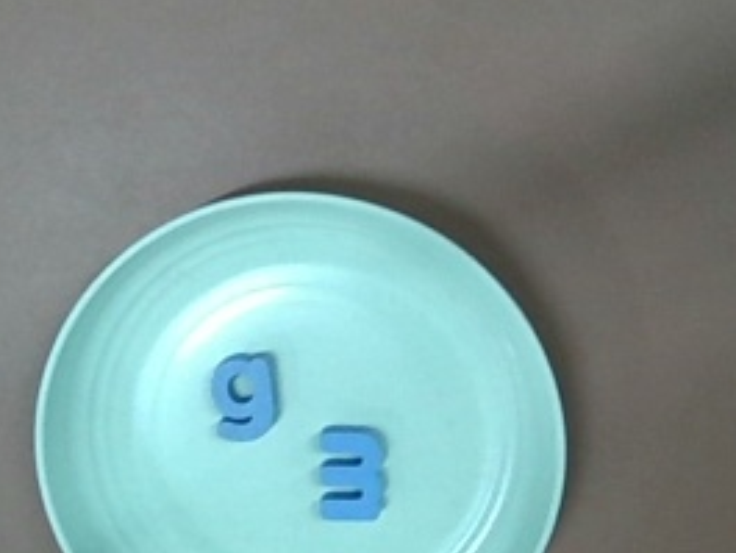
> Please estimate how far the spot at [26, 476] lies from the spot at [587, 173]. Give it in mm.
256 millimeters
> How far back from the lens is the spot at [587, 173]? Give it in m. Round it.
0.41 meters
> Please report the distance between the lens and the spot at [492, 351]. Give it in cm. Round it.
41 centimeters
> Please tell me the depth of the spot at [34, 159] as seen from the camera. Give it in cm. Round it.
42 centimeters
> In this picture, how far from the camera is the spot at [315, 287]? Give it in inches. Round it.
16 inches
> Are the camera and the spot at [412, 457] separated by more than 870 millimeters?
No
